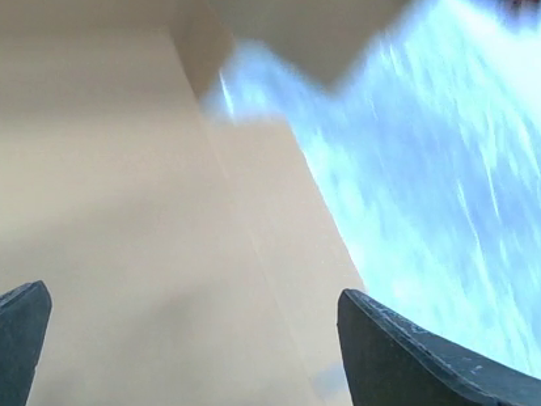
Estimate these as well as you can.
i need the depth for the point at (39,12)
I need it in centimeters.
27.9
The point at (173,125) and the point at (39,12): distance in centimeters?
10.7
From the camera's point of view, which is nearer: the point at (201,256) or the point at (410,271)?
point at (201,256)
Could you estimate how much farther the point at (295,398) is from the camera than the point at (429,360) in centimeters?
19.8
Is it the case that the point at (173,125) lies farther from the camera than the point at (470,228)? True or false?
False.
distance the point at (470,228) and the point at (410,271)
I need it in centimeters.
10.2
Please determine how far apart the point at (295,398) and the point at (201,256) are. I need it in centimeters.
10.0
